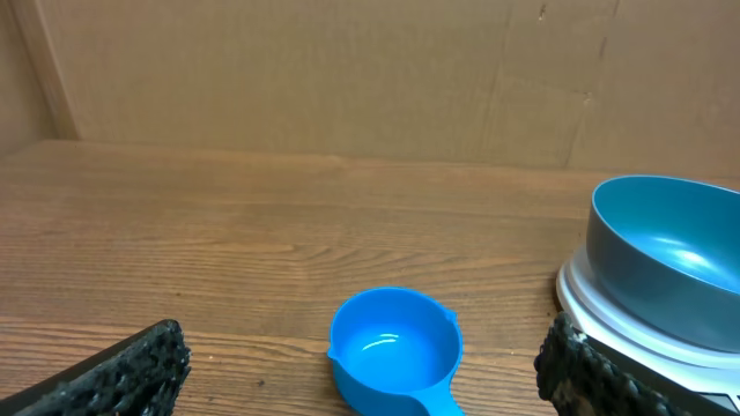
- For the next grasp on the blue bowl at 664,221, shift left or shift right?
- right
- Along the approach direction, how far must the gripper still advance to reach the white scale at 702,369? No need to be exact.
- ~12 cm
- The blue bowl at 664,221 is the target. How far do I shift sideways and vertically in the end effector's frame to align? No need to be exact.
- right 28 cm; down 9 cm
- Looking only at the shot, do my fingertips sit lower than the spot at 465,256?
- yes
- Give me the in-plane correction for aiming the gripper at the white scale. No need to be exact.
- right 23 cm; down 14 cm
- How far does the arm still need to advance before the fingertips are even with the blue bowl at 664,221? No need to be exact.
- ~24 cm
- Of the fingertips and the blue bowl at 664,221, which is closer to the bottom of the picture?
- the fingertips
